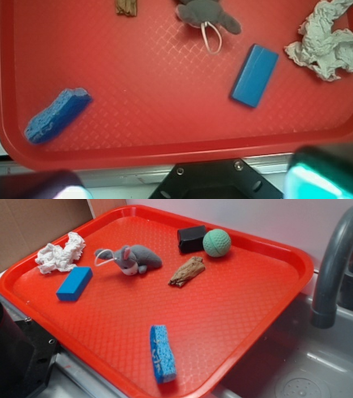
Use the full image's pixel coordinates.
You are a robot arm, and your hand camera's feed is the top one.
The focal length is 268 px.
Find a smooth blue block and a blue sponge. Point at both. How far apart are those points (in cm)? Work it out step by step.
Smooth blue block: pixel (253, 75), depth: about 27.0 cm
Blue sponge: pixel (58, 115), depth: about 26.6 cm
Difference in the image plane: about 20.1 cm
Depth difference = 27.0 - 26.6 = 0.4 cm
Distance = sqrt(difference in the image plane^2 + depth difference^2) = sqrt(20.1^2 + 0.4^2) = 20.1 cm
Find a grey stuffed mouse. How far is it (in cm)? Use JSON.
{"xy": [202, 6], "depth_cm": 25.0}
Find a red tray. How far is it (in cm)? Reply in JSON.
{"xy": [75, 55], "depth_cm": 28.4}
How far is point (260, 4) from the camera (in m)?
0.284
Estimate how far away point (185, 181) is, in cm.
25.6
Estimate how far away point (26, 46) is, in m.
0.284
